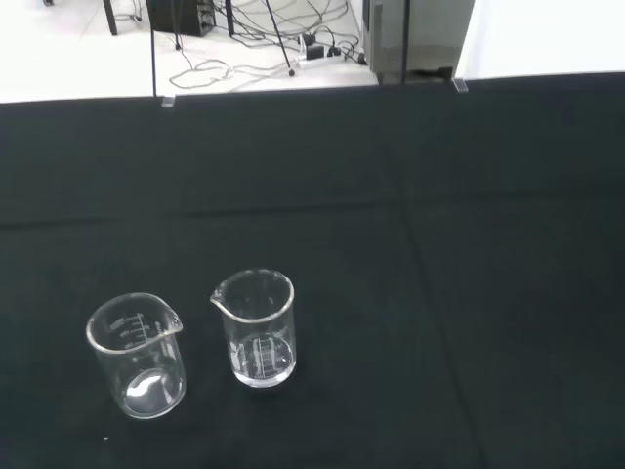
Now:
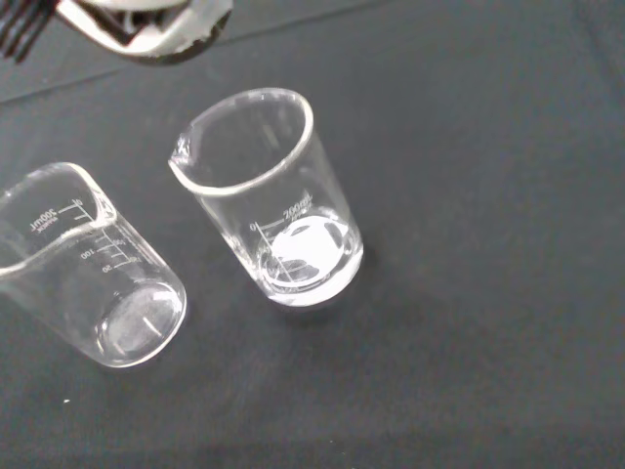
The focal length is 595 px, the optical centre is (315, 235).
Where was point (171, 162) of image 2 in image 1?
[213, 299]
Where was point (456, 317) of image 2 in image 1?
[344, 400]
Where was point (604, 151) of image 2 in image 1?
[417, 324]
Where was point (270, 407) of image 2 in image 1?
[242, 443]
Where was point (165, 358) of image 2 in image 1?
[172, 414]
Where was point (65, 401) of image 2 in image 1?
[105, 437]
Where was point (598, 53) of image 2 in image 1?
[417, 270]
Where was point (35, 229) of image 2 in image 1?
[112, 328]
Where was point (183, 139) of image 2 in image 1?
[219, 290]
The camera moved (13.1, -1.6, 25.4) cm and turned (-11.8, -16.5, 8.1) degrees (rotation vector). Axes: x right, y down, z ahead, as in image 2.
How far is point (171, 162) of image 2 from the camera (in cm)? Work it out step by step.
In image 1: (213, 299)
Lens distortion: small
With the camera's turn undone = (213, 299) rotated by (11.8, 16.5, -8.1) degrees = (387, 177)
Parallax in x = 387 - 171 = 216 px
Pixels from centre = 387 - 315 = 72 px
Depth = (focal length × move right - pixels from centre × move ahead) / parallax = (595 × 13.1 - 72 × 25.4) / 216 = (7794.5 - 1828.8) / 216 = 5965.7 / 216 = 27.6 cm
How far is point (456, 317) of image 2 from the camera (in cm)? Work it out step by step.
In image 1: (344, 400)
Lens distortion: small
With the camera's turn undone = (344, 400) rotated by (11.8, 16.5, -8.1) degrees = (535, 261)
Parallax in x = 535 - 456 = 79 px
Pixels from centre = 535 - 315 = 220 px
Depth = (focal length × move right - pixels from centre × move ahead) / parallax = (595 × 13.1 - 220 × 25.4) / 79 = (7794.5 - 5588) / 79 = 2206.5 / 79 = 27.9 cm
